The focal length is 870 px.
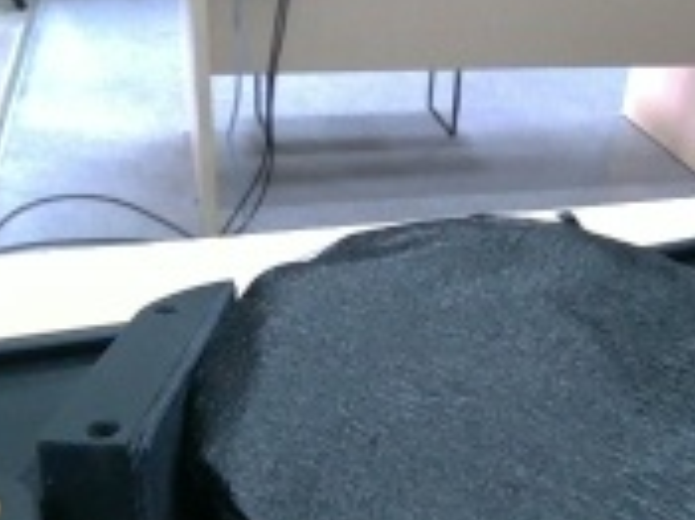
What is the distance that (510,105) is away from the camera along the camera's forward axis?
2309mm

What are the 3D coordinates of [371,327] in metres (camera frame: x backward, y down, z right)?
(-0.072, 0.006, 0.002)

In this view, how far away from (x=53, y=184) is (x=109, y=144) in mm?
212

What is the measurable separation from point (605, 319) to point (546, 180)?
1.91 metres

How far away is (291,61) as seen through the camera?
1.45m

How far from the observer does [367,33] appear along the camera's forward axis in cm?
144.3

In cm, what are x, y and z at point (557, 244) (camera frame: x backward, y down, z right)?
(-8.1, -0.1, 2.0)

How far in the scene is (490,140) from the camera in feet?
6.90

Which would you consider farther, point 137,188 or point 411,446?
point 137,188

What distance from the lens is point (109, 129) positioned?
2039 mm

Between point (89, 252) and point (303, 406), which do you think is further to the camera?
point (89, 252)

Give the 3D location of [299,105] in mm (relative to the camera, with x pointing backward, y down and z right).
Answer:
(-2250, -397, -120)

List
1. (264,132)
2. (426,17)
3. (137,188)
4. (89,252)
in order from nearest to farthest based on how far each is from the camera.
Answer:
(89,252) < (426,17) < (137,188) < (264,132)

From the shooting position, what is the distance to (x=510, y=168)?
1.98 meters

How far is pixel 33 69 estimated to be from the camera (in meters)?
2.36

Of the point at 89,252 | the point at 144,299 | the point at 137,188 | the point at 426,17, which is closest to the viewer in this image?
the point at 144,299

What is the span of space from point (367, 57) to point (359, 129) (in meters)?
0.67

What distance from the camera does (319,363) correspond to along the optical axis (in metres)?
0.07

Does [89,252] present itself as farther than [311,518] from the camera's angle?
Yes

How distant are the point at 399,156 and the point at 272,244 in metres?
1.67

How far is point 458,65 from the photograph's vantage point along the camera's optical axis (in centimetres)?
151.4

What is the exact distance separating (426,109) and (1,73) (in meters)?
1.12

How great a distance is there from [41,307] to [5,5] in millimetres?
2803
